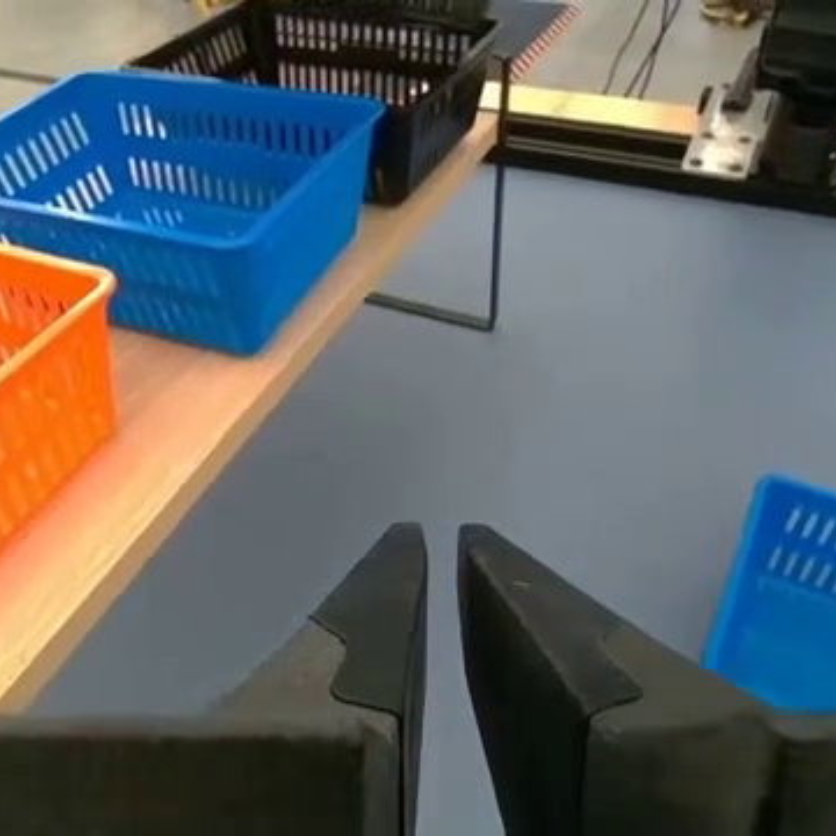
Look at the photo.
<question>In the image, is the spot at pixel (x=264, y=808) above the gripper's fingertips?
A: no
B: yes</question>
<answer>A</answer>
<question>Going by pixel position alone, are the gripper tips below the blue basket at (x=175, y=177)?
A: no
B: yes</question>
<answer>B</answer>
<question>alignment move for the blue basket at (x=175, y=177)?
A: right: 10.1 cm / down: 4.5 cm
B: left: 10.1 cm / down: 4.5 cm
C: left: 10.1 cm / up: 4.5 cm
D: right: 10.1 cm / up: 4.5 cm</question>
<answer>C</answer>
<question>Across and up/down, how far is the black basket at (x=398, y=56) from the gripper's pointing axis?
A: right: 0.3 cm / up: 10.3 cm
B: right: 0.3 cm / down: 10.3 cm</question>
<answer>A</answer>
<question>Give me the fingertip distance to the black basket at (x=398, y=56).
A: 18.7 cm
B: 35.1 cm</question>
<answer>B</answer>
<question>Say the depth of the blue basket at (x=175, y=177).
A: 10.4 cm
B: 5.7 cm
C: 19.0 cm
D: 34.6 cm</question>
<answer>D</answer>
